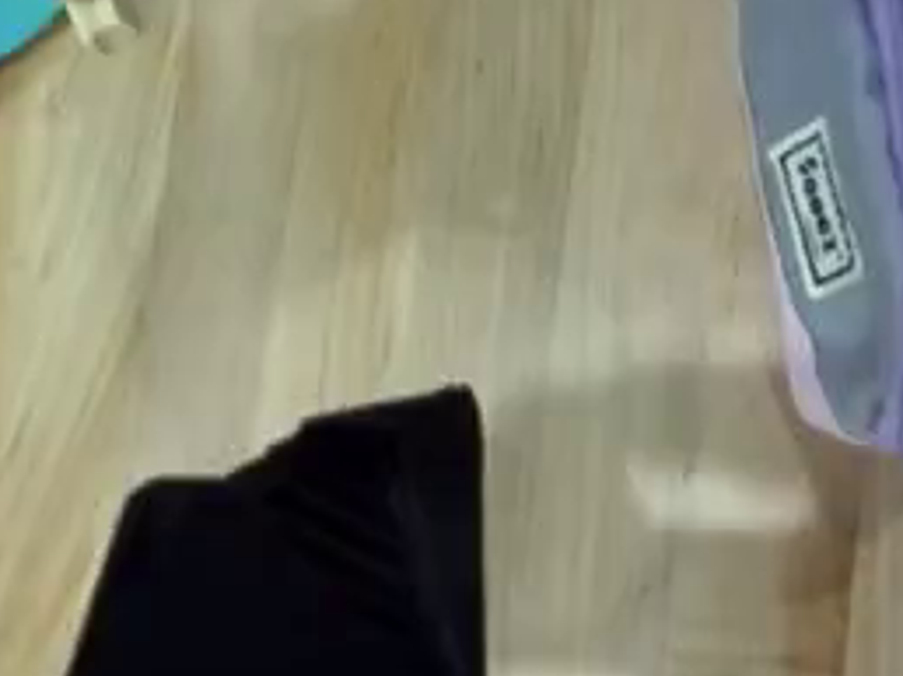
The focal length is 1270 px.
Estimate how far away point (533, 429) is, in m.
0.37
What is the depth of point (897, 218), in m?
0.28
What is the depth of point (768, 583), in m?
0.35
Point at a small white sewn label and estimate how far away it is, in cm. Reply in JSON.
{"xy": [817, 215], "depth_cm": 30.2}
